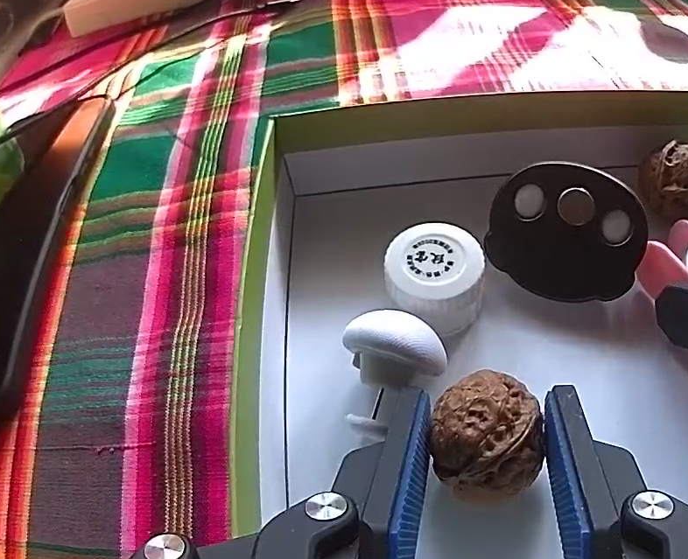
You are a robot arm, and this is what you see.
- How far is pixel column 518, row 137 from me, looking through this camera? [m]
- 0.165 m
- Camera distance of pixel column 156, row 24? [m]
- 0.318 m
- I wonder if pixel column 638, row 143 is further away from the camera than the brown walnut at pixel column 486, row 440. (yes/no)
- yes
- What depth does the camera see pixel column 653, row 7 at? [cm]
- 26.4 cm
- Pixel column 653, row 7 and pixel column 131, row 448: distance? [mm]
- 352 mm
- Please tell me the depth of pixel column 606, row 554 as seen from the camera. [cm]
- 6.5 cm
